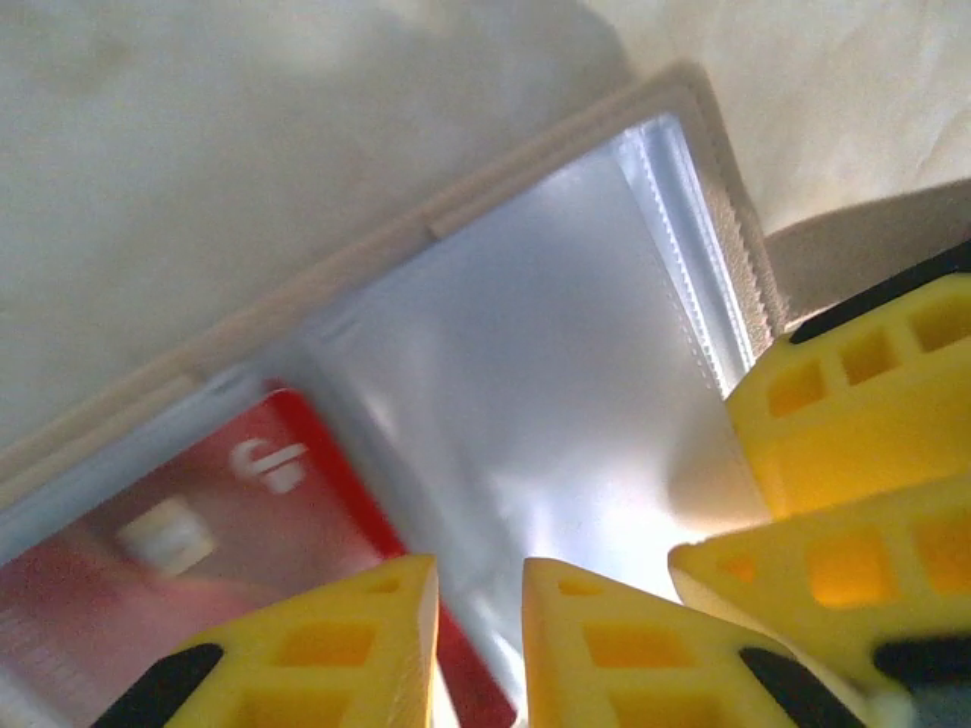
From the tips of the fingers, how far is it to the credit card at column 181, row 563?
Approx. 1.9 inches
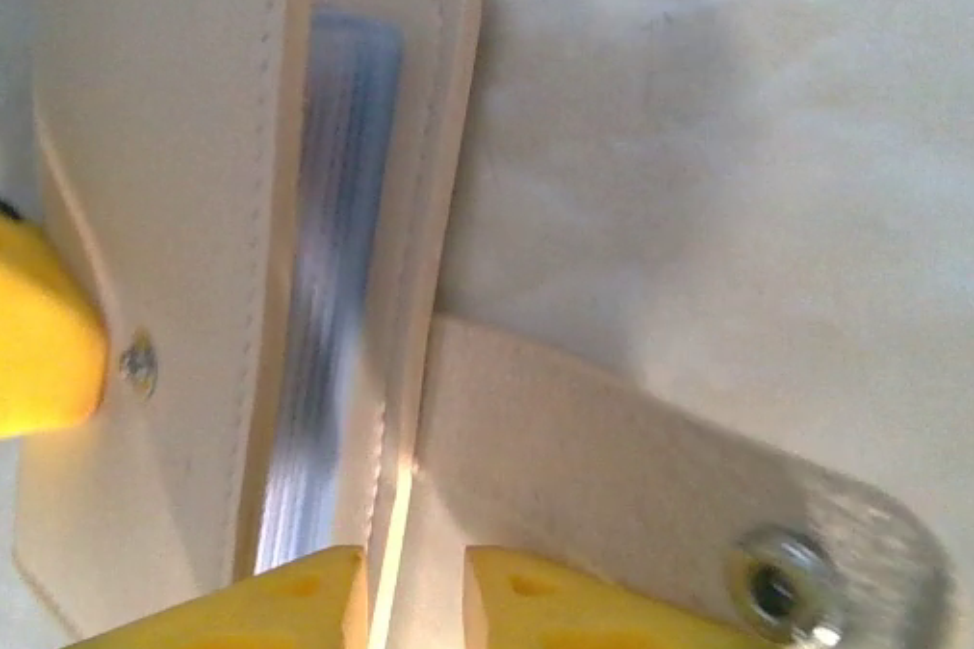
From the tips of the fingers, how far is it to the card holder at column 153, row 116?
Approx. 2.7 inches
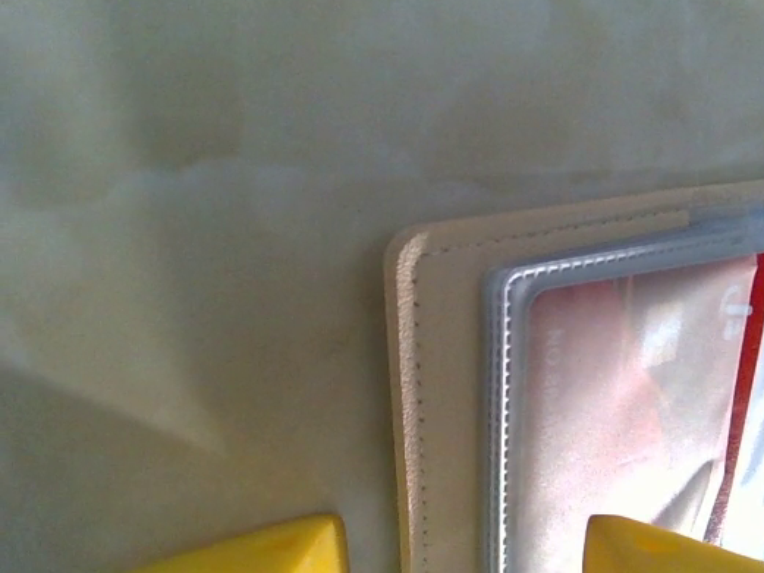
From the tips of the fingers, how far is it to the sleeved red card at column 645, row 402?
Approx. 1.5 inches
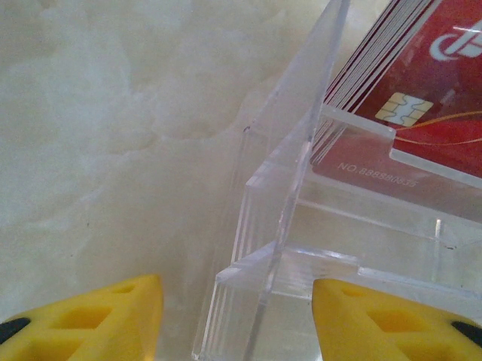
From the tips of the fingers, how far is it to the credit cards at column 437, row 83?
Approx. 3.1 inches
